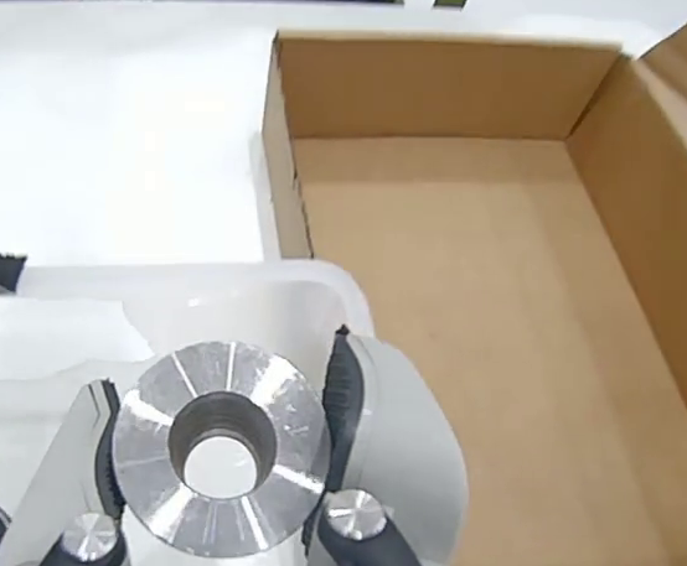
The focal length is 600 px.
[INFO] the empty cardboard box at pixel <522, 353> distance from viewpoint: 32.7 centimeters
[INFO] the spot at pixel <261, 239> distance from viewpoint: 34.2 centimeters
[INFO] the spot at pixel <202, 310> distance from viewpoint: 21.1 centimeters
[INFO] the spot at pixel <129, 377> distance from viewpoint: 23.6 centimeters
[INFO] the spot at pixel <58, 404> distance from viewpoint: 24.4 centimeters
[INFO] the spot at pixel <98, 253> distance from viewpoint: 31.5 centimeters
